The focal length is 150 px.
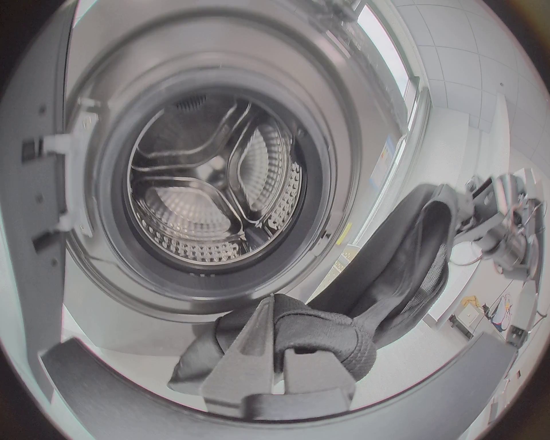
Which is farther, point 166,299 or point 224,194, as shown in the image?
point 224,194

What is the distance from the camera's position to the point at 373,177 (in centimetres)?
27.2

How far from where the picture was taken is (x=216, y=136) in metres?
0.362

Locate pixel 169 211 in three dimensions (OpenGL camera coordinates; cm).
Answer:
(-30.9, 2.4, -38.4)

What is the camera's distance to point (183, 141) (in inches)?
13.06

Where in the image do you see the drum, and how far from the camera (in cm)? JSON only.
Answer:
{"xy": [211, 188], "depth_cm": 42.3}

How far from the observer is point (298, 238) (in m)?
0.280

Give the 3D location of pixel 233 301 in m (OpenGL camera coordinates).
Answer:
(-0.078, -0.157, -0.258)

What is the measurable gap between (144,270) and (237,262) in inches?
7.04

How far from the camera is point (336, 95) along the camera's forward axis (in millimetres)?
159

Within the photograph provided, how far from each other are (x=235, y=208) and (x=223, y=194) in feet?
0.228

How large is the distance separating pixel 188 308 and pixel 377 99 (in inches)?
19.48

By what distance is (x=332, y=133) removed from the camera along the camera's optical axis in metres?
0.191

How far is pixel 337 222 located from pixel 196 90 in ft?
0.992

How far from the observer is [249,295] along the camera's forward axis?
268 millimetres

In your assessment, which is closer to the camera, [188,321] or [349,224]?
[188,321]

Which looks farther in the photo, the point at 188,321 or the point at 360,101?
the point at 188,321

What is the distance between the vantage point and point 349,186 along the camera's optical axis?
255 mm
